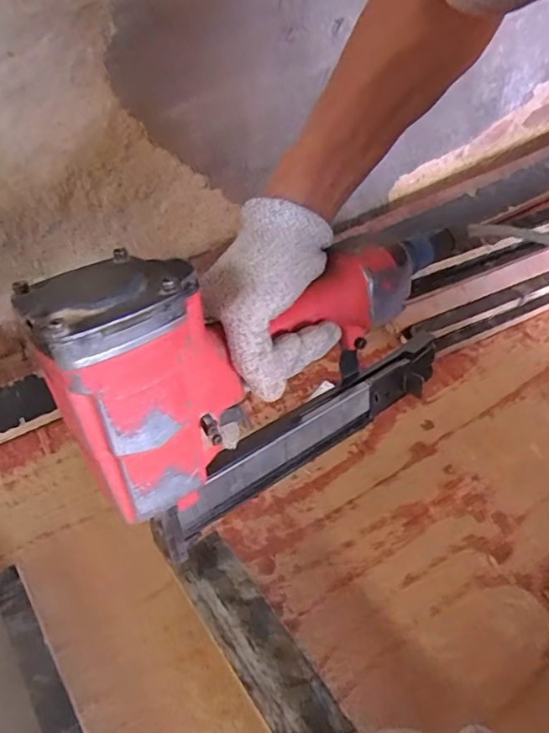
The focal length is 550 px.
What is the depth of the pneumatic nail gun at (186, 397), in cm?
37.7
